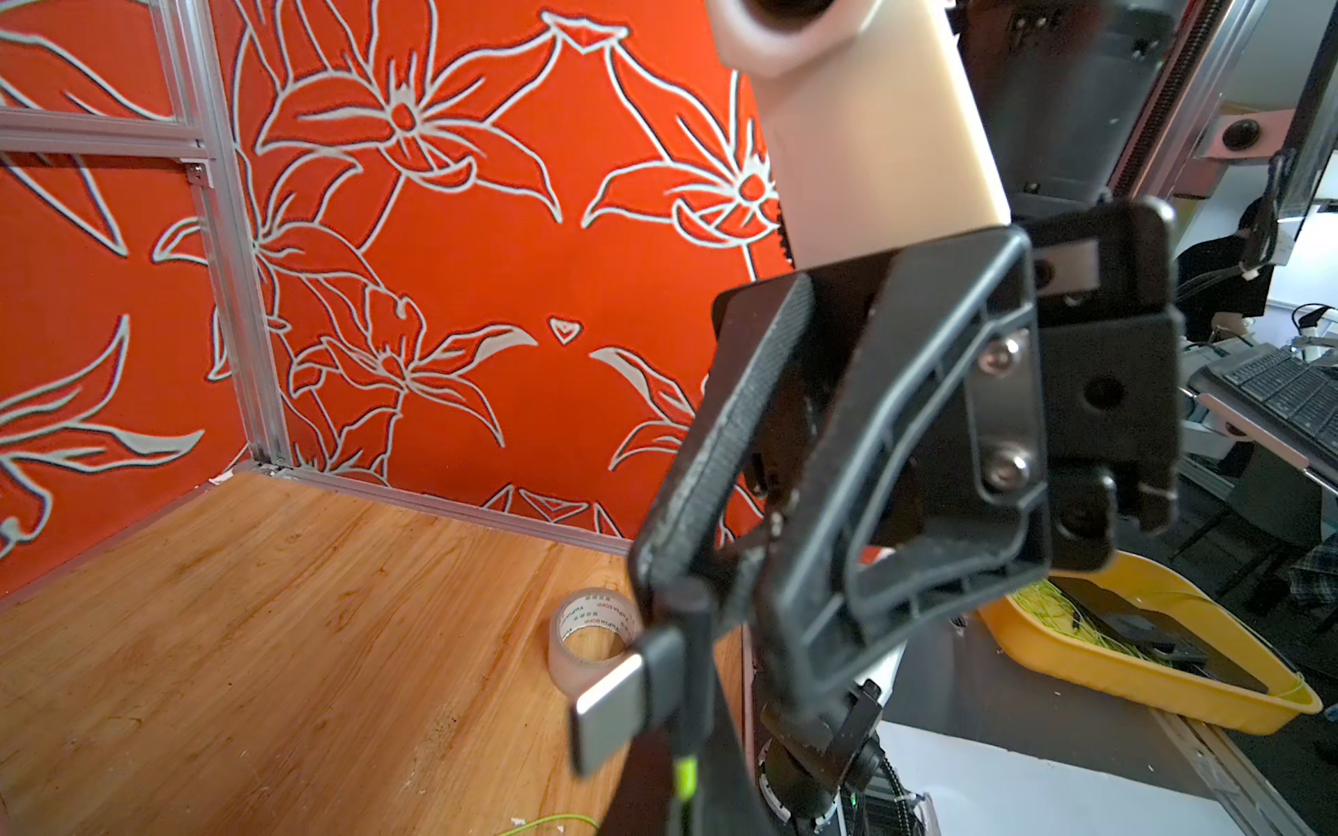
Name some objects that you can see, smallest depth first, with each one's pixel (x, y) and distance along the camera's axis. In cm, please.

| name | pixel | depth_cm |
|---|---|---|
| clear tape roll | [609, 610] | 52.6 |
| yellow plastic tray | [1147, 584] | 72.2 |

